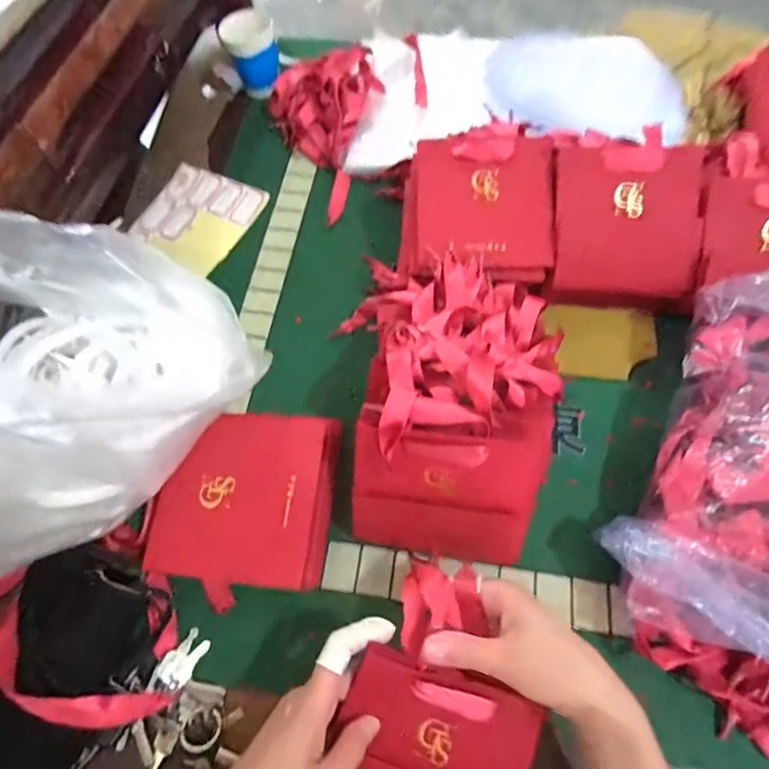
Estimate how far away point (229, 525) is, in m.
0.434
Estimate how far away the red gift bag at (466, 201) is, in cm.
55.0
